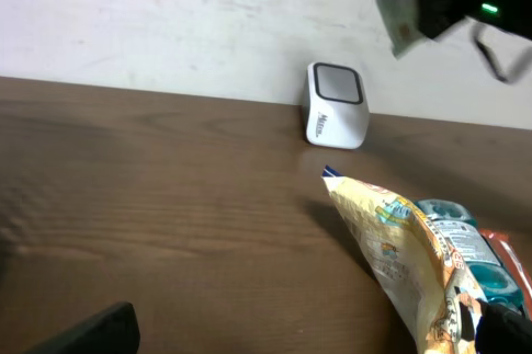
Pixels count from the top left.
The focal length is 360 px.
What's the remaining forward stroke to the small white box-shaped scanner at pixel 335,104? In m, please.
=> 0.432 meters
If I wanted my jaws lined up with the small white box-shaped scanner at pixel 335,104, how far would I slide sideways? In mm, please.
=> right by 41 millimeters
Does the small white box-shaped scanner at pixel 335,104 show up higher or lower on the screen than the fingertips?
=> higher
